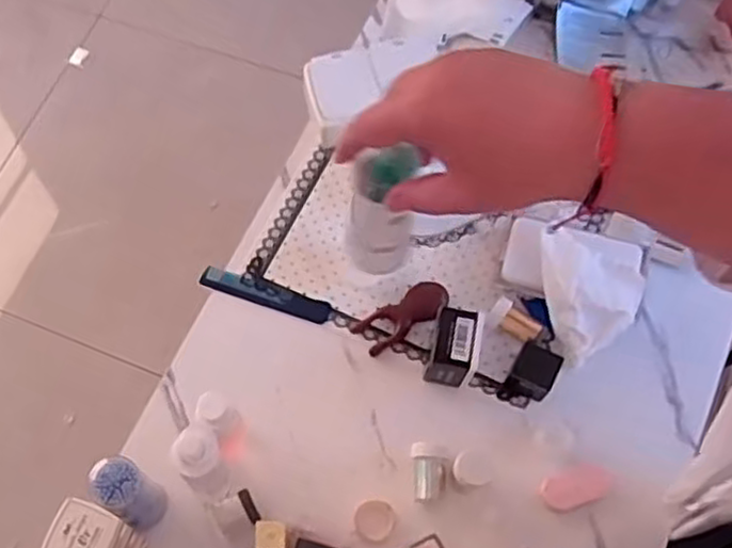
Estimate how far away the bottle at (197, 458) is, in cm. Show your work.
Edges: (187, 425), (214, 502)
True size ~ 6.3 cm
Size in the image = sqrt((214 - 187)**2 + (502 - 425)**2) = 82 px
Focal length ~ 740 px
Distance from the camera = focal length * true size / size in the image = 740 * 6.3 / 82 = 56.9 cm
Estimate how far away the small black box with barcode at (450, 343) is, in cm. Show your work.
Edges: (465, 310), (445, 388)
True size ~ 7.0 cm
Size in the image = sqrt((465 - 445)**2 + (388 - 310)**2) = 81 px
Distance from the camera = focal length * true size / size in the image = 740 * 7.0 / 81 = 64.0 cm
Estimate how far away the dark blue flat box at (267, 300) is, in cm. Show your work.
Edges: (202, 273), (334, 316)
True size ~ 13.3 cm
Size in the image = sqrt((334 - 202)**2 + (316 - 273)**2) = 139 px
Distance from the camera = focal length * true size / size in the image = 740 * 13.3 / 139 = 70.8 cm
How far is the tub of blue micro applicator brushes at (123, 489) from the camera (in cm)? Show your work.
Edges: (93, 466), (162, 520)
True size ~ 7.0 cm
Size in the image = sqrt((162 - 93)**2 + (520 - 466)**2) = 88 px
Distance from the camera = focal length * true size / size in the image = 740 * 7.0 / 88 = 58.9 cm
